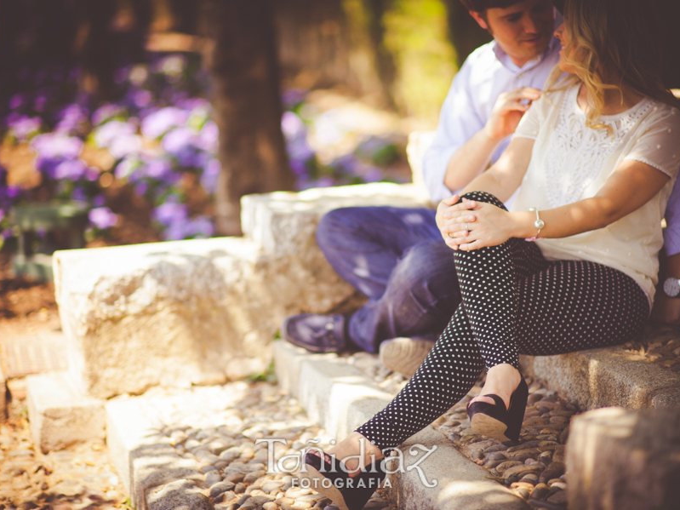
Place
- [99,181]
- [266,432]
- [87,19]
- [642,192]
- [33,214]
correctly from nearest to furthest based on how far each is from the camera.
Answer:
[642,192] < [266,432] < [33,214] < [99,181] < [87,19]

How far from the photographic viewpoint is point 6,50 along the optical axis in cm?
967

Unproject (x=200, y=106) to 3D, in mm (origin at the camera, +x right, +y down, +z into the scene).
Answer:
(-1635, -1735, 6744)

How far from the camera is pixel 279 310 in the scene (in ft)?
9.61

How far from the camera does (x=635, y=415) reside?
101 cm

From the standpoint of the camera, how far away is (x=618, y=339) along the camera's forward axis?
1.98 metres

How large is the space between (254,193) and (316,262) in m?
1.78

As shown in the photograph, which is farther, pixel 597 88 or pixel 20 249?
pixel 20 249

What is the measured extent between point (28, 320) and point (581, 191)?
11.3 ft

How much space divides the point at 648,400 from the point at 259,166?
3412mm

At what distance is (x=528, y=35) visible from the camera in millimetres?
2363

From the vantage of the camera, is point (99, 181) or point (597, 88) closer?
point (597, 88)

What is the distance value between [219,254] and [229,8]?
2361 mm

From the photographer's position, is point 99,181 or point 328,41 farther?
point 328,41

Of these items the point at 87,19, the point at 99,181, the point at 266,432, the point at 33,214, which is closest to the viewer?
the point at 266,432

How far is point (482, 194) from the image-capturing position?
188cm

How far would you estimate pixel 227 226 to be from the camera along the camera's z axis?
4437 millimetres

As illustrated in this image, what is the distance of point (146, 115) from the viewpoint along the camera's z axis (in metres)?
7.18

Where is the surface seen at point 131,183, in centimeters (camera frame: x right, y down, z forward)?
(-207, -71, 574)

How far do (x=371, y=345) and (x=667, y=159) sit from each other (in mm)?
1389

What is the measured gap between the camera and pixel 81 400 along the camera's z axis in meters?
2.60

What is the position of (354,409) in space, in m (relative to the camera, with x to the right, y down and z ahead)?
(0.05, 0.57, 2.11)

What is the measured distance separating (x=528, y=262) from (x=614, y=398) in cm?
51
